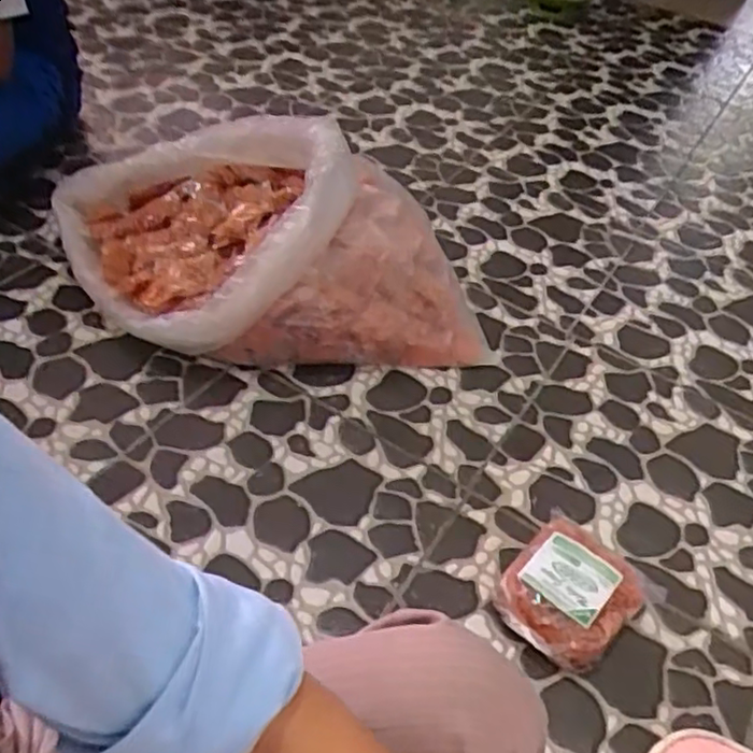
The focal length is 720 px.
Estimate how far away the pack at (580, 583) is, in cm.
85.1
